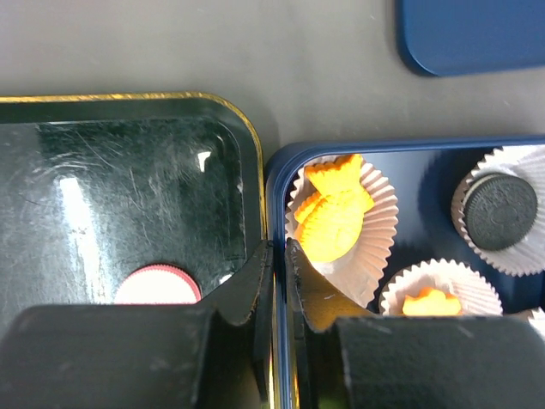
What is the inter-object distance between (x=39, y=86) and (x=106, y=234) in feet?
0.261

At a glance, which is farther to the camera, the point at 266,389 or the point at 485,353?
the point at 266,389

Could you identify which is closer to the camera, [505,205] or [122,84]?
[122,84]

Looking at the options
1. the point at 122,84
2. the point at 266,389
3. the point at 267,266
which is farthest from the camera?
the point at 122,84

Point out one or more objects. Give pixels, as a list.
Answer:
- jerk could tip paper cups [376, 230]
- blue tin [402, 144]

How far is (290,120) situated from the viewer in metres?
0.182

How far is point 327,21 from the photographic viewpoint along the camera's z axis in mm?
174

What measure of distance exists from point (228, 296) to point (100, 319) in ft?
0.170

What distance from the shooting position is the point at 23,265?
0.177 metres

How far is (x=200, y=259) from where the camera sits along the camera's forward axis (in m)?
0.179

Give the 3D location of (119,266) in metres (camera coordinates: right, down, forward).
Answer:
(-0.082, 0.034, 0.181)

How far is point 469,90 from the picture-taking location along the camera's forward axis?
0.190 metres

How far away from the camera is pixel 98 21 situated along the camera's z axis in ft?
0.532

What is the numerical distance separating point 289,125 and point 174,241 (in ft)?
0.286

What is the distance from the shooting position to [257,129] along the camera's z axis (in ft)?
0.593

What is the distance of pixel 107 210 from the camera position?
175 mm

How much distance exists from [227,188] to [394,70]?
11.2 cm

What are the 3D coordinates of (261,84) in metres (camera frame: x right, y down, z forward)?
(-0.006, -0.063, 0.177)
